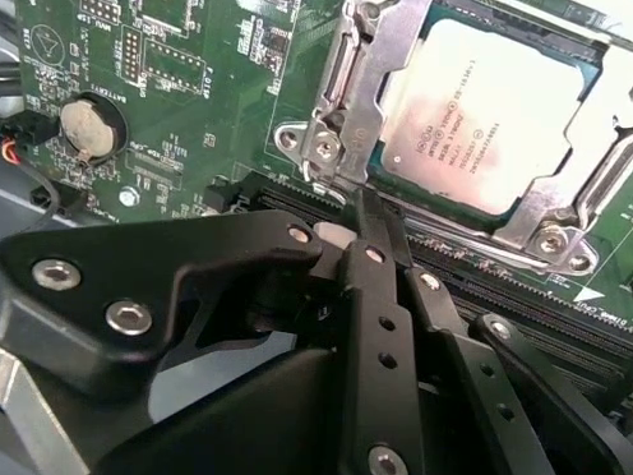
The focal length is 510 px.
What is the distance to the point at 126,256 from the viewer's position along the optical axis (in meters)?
0.085

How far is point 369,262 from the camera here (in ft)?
0.402

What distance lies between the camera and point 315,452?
0.071 m

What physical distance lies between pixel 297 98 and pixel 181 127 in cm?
4.3

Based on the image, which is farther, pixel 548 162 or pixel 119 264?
pixel 548 162

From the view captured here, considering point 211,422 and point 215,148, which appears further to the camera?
point 215,148

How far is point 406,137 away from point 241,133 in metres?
0.054

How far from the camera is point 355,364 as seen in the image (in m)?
0.081

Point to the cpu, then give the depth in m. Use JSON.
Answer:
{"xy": [470, 104], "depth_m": 0.127}

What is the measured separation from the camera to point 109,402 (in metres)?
0.072

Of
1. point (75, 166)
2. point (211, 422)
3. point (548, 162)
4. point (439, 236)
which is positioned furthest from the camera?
point (75, 166)

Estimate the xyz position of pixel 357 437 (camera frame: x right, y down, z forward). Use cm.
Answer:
(0.6, 2.6, 6.6)

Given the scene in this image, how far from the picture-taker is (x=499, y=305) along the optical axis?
156 mm

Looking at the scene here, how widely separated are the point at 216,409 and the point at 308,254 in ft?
0.167

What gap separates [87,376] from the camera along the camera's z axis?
0.228 feet

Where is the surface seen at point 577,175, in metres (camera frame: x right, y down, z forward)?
(0.068, -0.016, 0.129)

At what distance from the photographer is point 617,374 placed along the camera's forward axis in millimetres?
158

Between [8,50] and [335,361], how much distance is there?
18.1 centimetres
